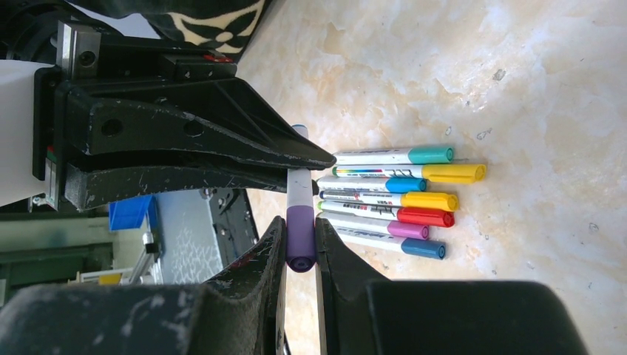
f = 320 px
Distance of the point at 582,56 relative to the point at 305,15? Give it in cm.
27.9 cm
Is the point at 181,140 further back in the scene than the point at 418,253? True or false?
false
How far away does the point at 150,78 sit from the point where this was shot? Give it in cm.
14.6 cm
